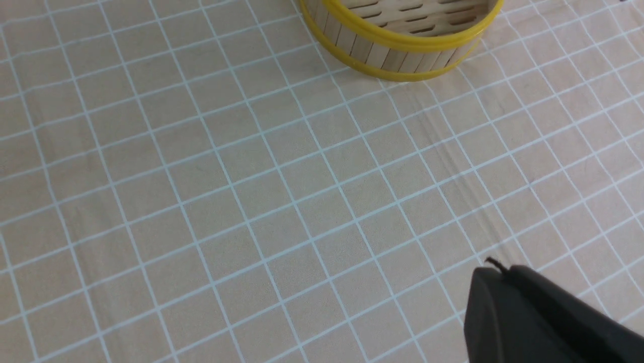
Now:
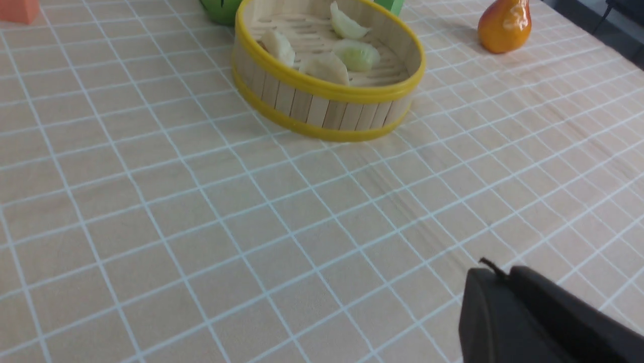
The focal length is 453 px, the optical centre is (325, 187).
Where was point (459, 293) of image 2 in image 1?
[479, 251]
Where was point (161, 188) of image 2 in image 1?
[228, 133]
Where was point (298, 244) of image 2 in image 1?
[343, 195]
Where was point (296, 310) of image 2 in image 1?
[334, 256]
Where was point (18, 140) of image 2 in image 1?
[107, 79]
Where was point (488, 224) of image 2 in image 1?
[529, 181]
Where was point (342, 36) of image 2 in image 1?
out of view
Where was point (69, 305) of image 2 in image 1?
[159, 240]
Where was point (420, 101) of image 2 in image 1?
[496, 25]
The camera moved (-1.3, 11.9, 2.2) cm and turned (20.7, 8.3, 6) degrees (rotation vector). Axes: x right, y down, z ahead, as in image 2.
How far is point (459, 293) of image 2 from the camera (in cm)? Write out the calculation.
In image 1: (479, 251)
Lens distortion: small
Corrected for the turn = (479, 251) rotated by (-20.7, -8.3, -6) degrees = (437, 413)
Disparity in y = 413 − 293 = 120 px
Pixels from centre = 413 − 187 = 226 px
Depth = (focal length × move down − pixels from centre × move ahead) / disparity = (453 × 11.9 − 226 × 2.2) / 120 = (5390.7 − 497.2) / 120 = 4893.5 / 120 = 40.8 cm
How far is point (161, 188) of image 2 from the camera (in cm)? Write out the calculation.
In image 1: (228, 133)
Lens distortion: small
Corrected for the turn = (228, 133) rotated by (-20.7, -8.3, -6) degrees = (156, 316)
Disparity in y = 316 − 188 = 128 px
Pixels from centre = 316 − 187 = 129 px
Depth = (focal length × move down − pixels from centre × move ahead) / disparity = (453 × 11.9 − 129 × 2.2) / 128 = (5390.7 − 283.8) / 128 = 5106.9 / 128 = 39.9 cm
